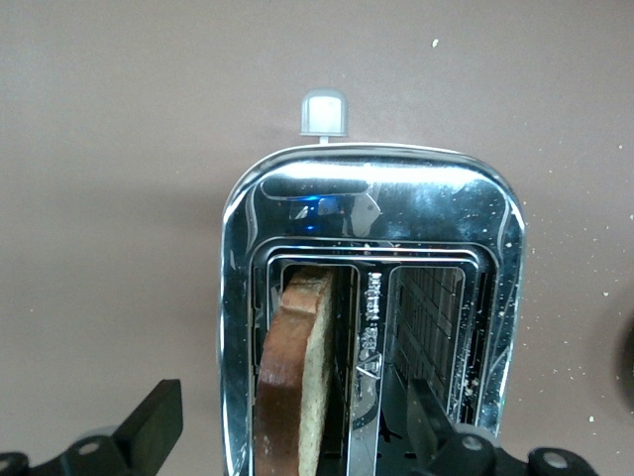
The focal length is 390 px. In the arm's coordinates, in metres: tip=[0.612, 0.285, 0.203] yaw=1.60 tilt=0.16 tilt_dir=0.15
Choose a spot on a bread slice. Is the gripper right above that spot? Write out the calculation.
Bread slice: pixel (295, 364)
Going straight down, the gripper lands at: (296, 387)
Gap right in the picture ≈ 0.000 m
Gap up in the picture ≈ 0.017 m
Picture right, in the arm's axes = (cos(yaw), sin(yaw)) = (cos(1.60), sin(1.60)) = (-0.029, 1.000)
Picture up, in the arm's axes = (-sin(yaw), cos(yaw)) = (-1.000, -0.029)
Move = gap right * picture right + gap up * picture up = 0.000 * (-0.029, 1.000) + 0.017 * (-1.000, -0.029) = (-0.017, 0.000) m
Goal = tip + move = (0.612, 0.285) + (-0.017, 0.000) = (0.595, 0.285) m
Length of the move = sqrt((-0.017)^2 + 0.000^2) = 0.017 m
Lined up (within 0.02 m)? 0.017 < 0.02, so yes
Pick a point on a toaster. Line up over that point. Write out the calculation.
Toaster: pixel (417, 227)
Going straight down, the gripper lands at: (296, 387)
Gap right in the picture ≈ 0.057 m
Gap up in the picture ≈ 0.062 m
Picture right, in the arm's axes = (cos(yaw), sin(yaw)) = (cos(1.60), sin(1.60)) = (-0.029, 1.000)
Picture up, in the arm's axes = (-sin(yaw), cos(yaw)) = (-1.000, -0.029)
Move = gap right * picture right + gap up * picture up = 0.057 * (-0.029, 1.000) + 0.062 * (-1.000, -0.029) = (-0.064, 0.055) m
Goal = tip + move = (0.612, 0.285) + (-0.064, 0.055) = (0.548, 0.340) m
Length of the move = sqrt((-0.064)^2 + 0.055^2) = 0.084 m
Lined up before moving (within 0.02 m)? 0.084 >= 0.02, so no
